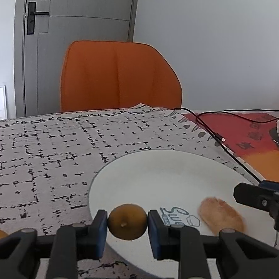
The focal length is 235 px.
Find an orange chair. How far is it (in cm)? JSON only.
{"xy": [119, 76], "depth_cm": 80.5}
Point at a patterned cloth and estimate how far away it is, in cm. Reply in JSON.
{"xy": [6, 164], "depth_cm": 30.7}
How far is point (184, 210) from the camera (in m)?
0.270
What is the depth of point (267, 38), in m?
0.722
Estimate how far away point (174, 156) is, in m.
0.315
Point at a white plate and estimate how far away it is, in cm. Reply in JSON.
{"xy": [163, 176], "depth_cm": 30.4}
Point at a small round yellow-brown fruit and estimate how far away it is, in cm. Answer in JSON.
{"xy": [127, 223], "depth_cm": 13.6}
